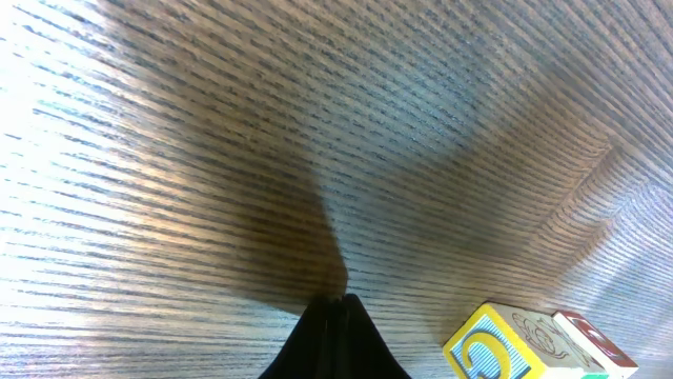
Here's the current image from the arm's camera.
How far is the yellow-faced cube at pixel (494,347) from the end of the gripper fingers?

2.6 in

